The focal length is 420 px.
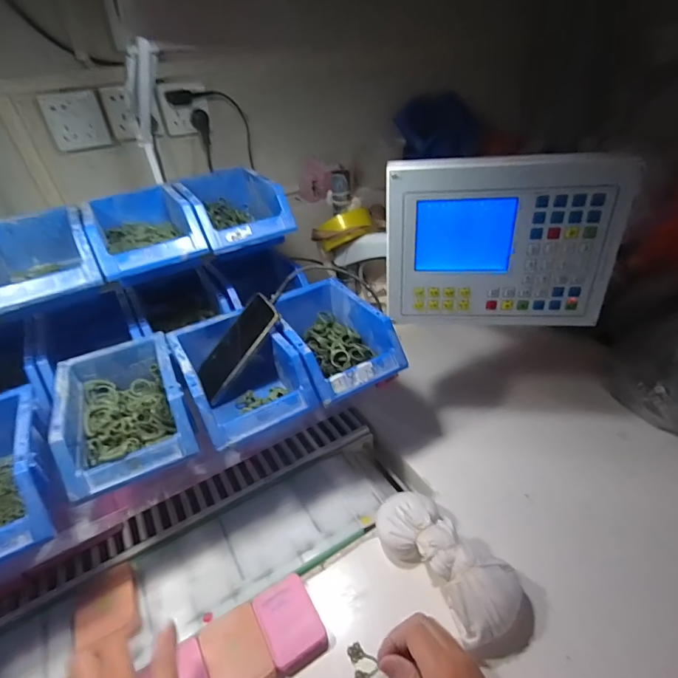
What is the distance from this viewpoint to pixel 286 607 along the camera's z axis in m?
0.413

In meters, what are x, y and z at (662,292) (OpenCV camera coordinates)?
(0.506, -0.072, 0.652)

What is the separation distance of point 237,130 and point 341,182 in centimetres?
32.6

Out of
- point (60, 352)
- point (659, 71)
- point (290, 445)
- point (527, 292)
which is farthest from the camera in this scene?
point (659, 71)

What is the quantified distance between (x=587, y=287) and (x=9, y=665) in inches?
27.93

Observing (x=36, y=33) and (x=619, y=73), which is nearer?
(x=36, y=33)

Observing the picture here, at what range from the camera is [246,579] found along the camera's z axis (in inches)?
17.47

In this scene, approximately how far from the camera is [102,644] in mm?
331

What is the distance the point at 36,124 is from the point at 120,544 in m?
0.691

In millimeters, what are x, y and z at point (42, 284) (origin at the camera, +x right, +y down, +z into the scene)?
(-334, -61, 470)

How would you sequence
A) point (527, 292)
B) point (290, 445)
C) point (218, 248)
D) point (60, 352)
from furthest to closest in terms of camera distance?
point (60, 352) → point (290, 445) → point (218, 248) → point (527, 292)

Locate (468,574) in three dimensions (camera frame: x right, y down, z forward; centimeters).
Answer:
(12.1, 22.0, 38.8)

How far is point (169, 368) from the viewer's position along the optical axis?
1.541ft

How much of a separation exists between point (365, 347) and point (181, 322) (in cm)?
28.8

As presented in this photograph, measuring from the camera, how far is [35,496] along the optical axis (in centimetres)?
36.7

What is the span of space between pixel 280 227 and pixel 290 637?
1.538 feet

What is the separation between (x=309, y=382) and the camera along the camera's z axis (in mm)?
473

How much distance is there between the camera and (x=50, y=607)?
443 millimetres

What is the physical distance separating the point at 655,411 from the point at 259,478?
0.520 metres

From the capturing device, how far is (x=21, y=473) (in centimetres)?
36.6

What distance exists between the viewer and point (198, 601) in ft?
1.408

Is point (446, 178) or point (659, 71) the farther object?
point (659, 71)

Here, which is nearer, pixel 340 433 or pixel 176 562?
pixel 176 562
